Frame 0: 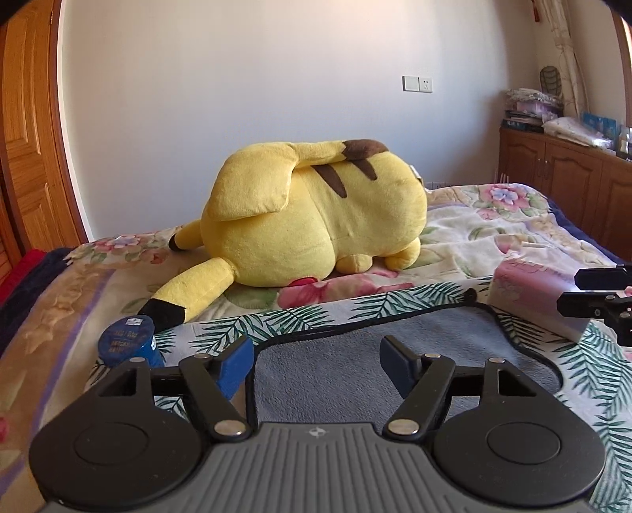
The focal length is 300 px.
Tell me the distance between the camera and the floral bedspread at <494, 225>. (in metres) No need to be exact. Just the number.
0.62

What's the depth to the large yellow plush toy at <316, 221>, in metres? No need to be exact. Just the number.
0.44

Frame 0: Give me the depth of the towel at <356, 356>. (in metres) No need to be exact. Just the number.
0.29

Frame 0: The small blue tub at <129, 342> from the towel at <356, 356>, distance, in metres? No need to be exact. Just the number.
0.23

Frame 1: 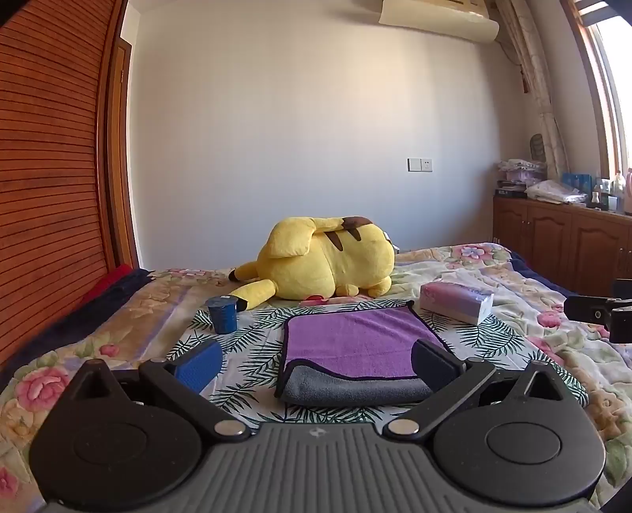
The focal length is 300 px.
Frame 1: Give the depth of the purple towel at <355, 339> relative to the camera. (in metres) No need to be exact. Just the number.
0.52

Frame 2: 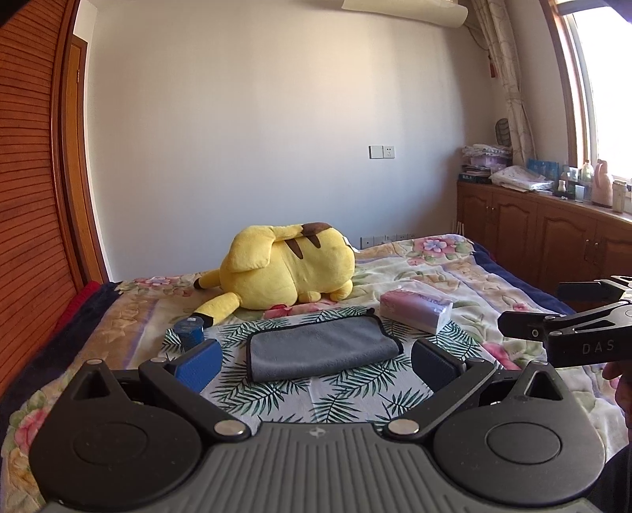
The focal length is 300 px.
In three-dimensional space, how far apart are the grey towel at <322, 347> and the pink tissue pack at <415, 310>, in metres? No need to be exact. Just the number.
0.22

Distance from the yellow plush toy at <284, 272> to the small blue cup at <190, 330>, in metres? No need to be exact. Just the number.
0.31

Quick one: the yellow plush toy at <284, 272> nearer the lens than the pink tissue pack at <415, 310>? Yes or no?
no

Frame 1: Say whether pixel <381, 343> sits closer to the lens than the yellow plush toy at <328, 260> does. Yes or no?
yes

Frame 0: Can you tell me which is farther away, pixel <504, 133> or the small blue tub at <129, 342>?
pixel <504, 133>

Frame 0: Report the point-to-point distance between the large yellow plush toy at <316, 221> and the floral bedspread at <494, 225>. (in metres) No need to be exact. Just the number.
0.47

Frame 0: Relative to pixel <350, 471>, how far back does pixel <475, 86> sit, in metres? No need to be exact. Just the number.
1.19

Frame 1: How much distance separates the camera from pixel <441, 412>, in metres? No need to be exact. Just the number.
0.06

